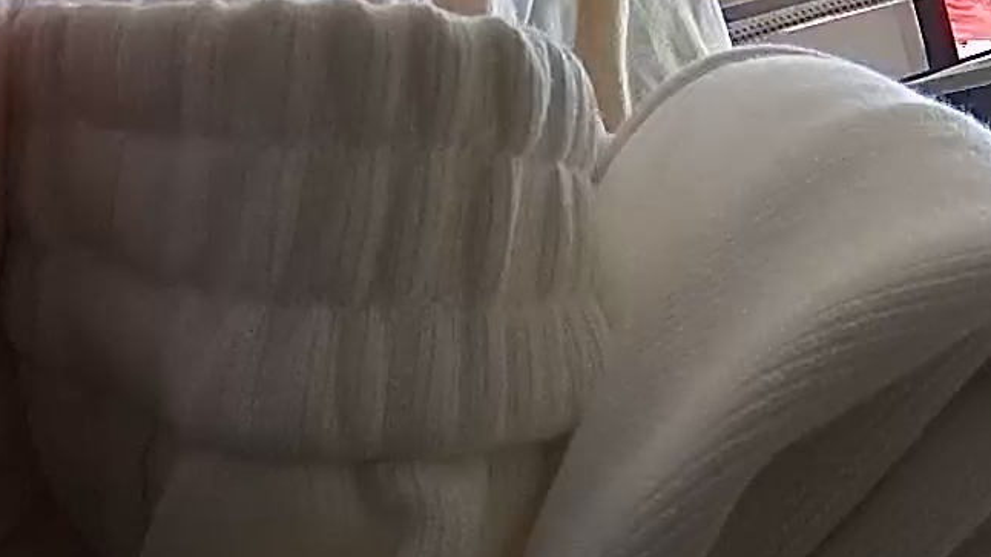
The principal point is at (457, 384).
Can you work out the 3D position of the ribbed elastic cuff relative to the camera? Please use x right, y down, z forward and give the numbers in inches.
(-0.4, -0.4, 3.2)
